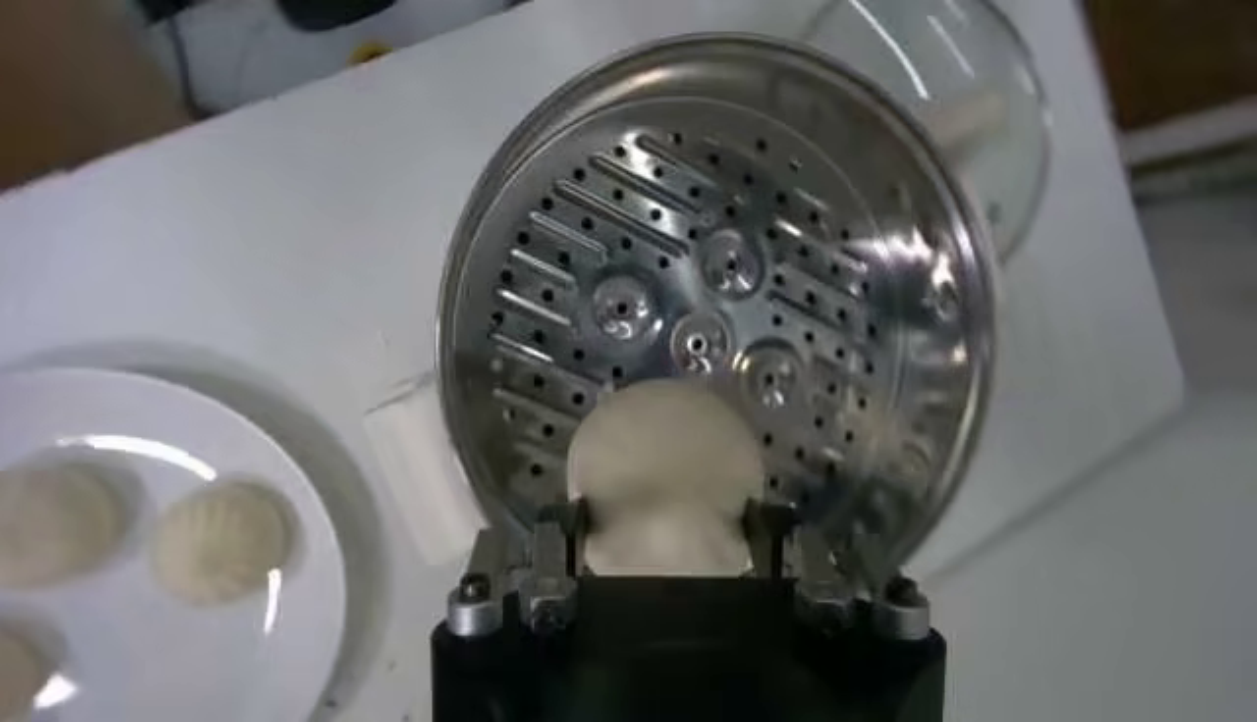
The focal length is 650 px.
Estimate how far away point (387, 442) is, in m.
0.292
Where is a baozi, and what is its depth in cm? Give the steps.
Position in the image: (664, 471)
Edge pixels: (568, 477), (765, 477)
Size in the image = 765 − 568 = 197 px
Real size ≈ 7.3 cm
Distance = focal length × real size / size in the image = 650 × 7.3 / 197 = 24.1 cm
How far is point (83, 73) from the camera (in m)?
1.003
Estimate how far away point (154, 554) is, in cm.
43.8
